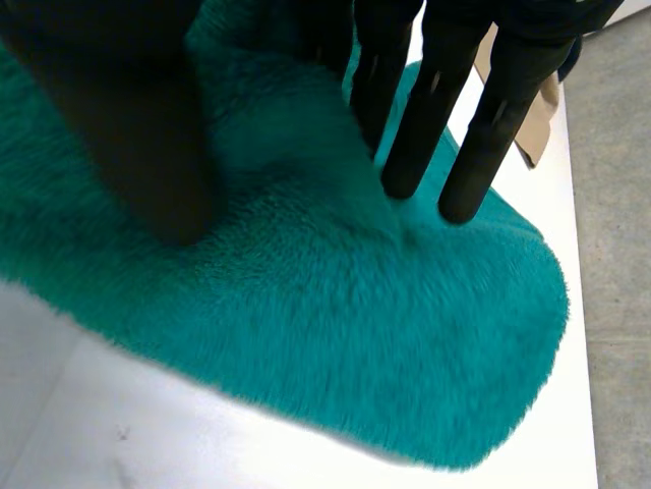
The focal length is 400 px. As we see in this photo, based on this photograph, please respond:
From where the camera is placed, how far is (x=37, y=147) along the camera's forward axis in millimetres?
102

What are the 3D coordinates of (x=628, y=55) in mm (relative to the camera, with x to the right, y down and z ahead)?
(517, -313, 671)

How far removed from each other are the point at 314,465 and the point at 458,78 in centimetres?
15.1

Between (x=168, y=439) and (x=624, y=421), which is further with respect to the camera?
(x=624, y=421)

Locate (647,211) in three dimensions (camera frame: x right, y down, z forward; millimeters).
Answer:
(438, -40, 535)

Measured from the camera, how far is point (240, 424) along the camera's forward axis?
13.9cm

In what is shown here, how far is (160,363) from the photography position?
0.408ft

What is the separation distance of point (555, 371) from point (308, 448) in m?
0.336

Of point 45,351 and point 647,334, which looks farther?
point 647,334

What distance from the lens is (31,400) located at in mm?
100

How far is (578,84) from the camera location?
713 millimetres

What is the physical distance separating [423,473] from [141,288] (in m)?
0.175

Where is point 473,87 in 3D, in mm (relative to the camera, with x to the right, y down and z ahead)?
(137, -140, 361)

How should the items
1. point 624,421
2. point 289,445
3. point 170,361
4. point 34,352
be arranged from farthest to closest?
point 624,421, point 289,445, point 170,361, point 34,352

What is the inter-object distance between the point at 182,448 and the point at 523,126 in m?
0.425

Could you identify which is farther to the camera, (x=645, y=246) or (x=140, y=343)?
(x=645, y=246)

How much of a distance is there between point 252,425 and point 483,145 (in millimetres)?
122

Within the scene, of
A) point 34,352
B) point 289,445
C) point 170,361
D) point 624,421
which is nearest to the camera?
point 34,352

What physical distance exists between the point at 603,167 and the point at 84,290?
0.713m

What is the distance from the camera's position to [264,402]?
0.483ft

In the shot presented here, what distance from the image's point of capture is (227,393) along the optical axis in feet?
0.453

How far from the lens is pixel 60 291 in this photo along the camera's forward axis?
10.8 centimetres

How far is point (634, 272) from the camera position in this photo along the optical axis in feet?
1.675
